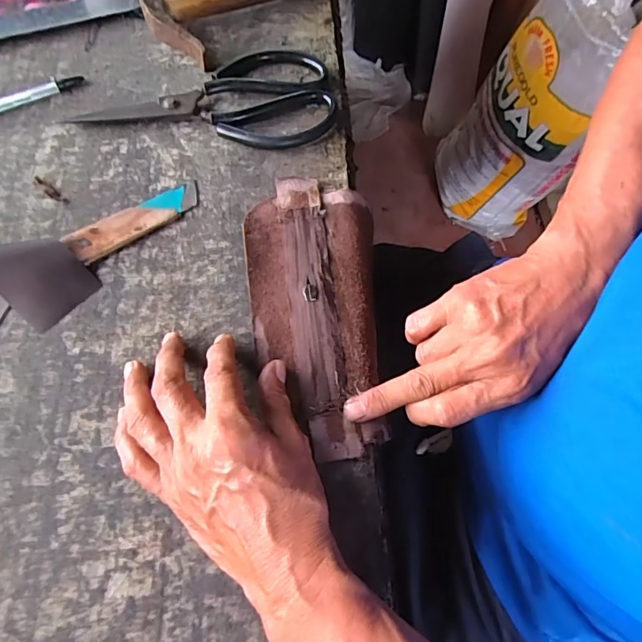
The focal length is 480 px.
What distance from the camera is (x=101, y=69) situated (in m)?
0.418

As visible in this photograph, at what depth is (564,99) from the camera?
0.910m

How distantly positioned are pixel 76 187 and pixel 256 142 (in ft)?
0.467

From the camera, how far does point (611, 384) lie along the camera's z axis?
0.259 metres

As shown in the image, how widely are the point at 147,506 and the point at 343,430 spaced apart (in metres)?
0.125

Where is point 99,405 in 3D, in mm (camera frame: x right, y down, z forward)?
(-141, 53, 305)

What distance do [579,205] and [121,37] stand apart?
0.410 metres

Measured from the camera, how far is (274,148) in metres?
0.385

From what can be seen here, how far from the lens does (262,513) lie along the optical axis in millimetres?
234

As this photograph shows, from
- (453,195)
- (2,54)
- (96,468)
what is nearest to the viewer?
(96,468)

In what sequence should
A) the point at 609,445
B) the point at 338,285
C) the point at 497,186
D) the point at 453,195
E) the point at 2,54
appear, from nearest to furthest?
1. the point at 609,445
2. the point at 338,285
3. the point at 2,54
4. the point at 497,186
5. the point at 453,195

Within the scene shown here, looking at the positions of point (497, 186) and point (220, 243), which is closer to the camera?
point (220, 243)

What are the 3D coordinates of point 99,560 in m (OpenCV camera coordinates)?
(-0.125, 0.135, 0.271)

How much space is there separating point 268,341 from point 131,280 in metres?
0.108

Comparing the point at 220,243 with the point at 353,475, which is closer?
the point at 353,475

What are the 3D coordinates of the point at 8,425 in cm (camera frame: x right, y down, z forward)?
(-19.3, 6.5, 29.7)

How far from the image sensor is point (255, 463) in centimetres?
23.8

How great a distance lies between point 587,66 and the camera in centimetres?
85.1

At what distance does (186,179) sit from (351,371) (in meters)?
0.199

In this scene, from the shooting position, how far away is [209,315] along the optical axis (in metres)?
0.332

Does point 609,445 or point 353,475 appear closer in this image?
point 609,445

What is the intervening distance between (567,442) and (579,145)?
0.933m

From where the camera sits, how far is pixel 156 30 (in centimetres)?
41.7
